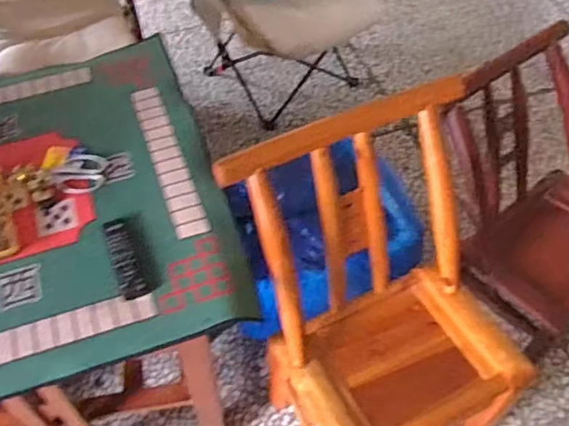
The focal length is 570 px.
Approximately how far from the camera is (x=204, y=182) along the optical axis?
108.7 cm

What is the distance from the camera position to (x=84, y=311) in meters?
0.920

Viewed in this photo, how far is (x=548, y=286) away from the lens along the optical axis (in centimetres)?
137.5

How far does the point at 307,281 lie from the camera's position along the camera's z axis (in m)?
1.405

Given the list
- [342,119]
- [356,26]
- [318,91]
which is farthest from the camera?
[318,91]

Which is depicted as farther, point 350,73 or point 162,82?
point 350,73

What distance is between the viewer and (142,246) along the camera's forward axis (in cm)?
96.6

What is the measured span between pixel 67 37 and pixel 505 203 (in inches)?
50.21

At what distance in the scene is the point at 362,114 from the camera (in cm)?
100.3

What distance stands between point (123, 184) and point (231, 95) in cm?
107.2

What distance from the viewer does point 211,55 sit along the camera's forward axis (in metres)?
2.250

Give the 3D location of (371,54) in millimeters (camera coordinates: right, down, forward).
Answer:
(324, -613, 2257)

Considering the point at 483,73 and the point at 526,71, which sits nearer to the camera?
the point at 483,73

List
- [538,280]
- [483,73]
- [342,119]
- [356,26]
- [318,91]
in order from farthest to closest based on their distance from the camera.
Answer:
1. [318,91]
2. [356,26]
3. [538,280]
4. [483,73]
5. [342,119]

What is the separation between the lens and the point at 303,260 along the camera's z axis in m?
1.393

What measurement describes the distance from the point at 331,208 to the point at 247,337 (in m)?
0.660

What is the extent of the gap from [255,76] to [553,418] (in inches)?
58.53

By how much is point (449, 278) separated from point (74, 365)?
2.519ft

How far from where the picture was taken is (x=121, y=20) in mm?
1683

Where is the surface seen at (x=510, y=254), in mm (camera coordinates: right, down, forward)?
(512, 95, 1380)

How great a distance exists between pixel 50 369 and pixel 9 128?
1.823ft

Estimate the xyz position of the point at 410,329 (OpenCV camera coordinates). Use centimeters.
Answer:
(25.7, 24.4, 123.2)
